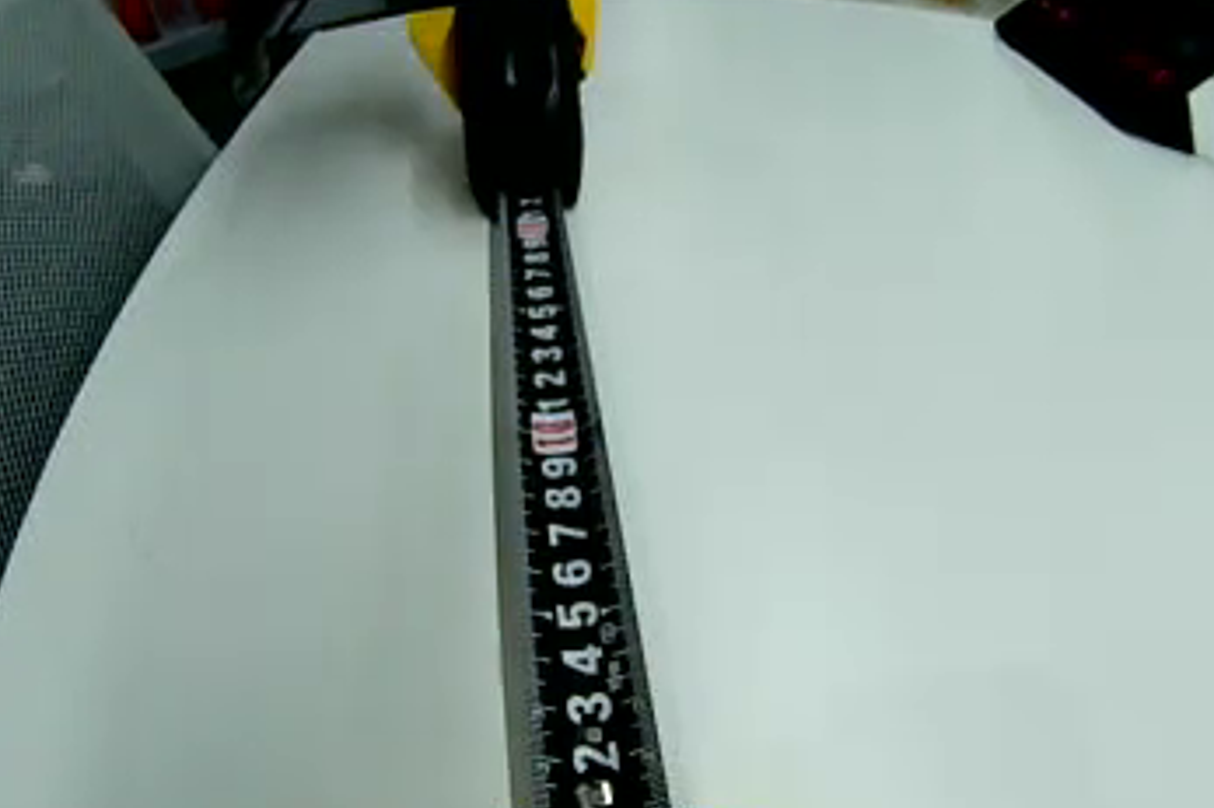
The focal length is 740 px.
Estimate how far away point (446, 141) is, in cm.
32.4
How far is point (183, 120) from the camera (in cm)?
34.1
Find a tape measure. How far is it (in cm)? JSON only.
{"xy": [596, 799], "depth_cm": 11.7}
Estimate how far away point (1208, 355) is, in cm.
22.4
